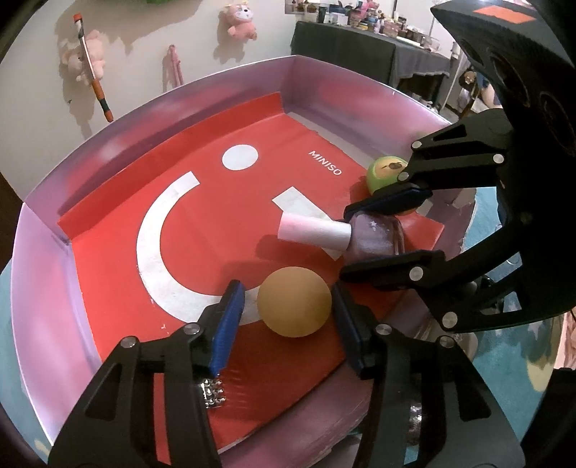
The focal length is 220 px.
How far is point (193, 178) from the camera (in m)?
0.17
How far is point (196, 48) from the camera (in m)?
0.74
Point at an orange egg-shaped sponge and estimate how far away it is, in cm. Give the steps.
Position in the image: (295, 299)
Edge pixels: (257, 301), (331, 301)
Size in pixels = 331 - 257 = 74 px
Real size ≈ 3.6 cm
Distance from the camera = focal length * real size / size in pixels = 220 * 3.6 / 74 = 10.7 cm
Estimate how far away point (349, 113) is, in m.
0.20
